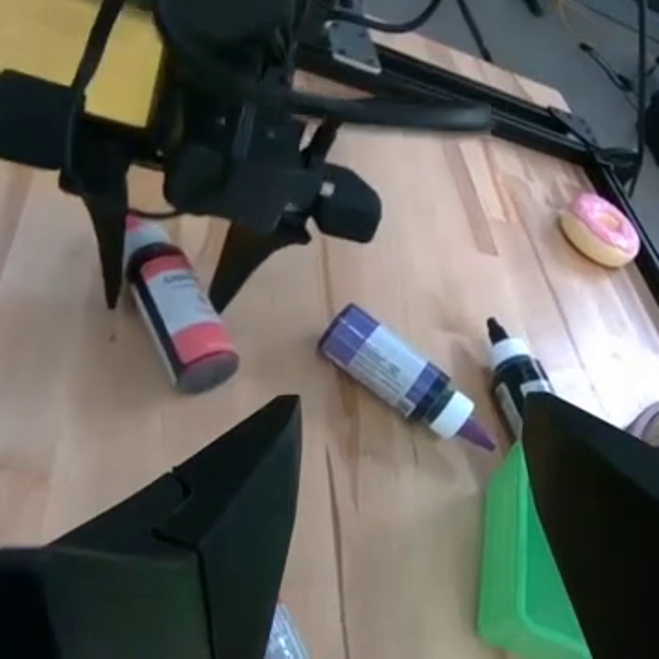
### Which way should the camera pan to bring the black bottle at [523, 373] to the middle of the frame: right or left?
Right.

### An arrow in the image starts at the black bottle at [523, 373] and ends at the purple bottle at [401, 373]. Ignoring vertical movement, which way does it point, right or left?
Left.

